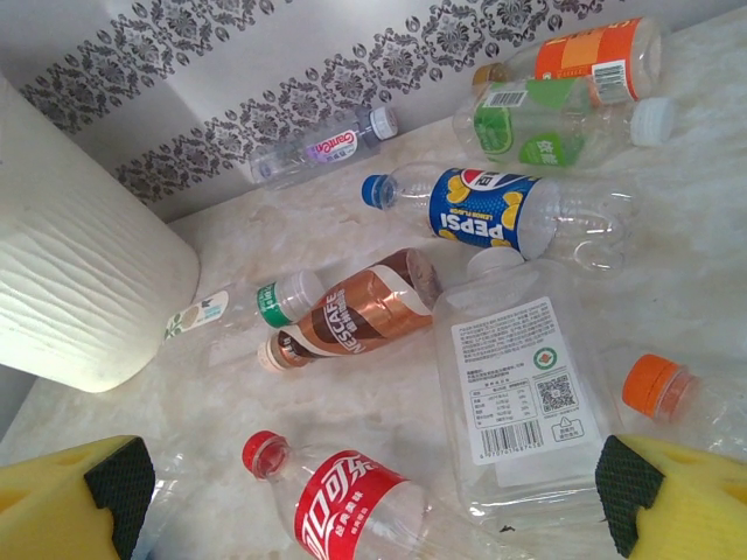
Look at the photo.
Q1. If we cropped this photo down to only its right half, would the orange-capped bottle at (654, 387) still be in it?
A1. yes

Q2. If a radar at the camera scanned the scene, which of the white cap at (384, 123) or the white printed label at (514, 403) would give the shorter echo delay?
A2. the white printed label

Q3. Copying the photo's arrangement of the blue Pepsi bottle at (484, 216) and the red cola bottle at (339, 508) onto a shelf, which side would the blue Pepsi bottle at (484, 216) occupy, right or left?
A3. right

Q4. Viewed upside down, would the red cola bottle at (339, 508) look lower in the photo than the green-labelled bottle at (537, 123)?
A4. no

Q5. Shifting the gripper to the camera's right: is that moving closer to the green-labelled bottle at (537, 123)?
A5. yes

Q6. A rangefinder aimed at the white printed label at (514, 403) accidentally measured the small green-capped bottle at (286, 298) instead. Is the resulting reading for the white printed label at (514, 403) too high or too low?
A6. too high

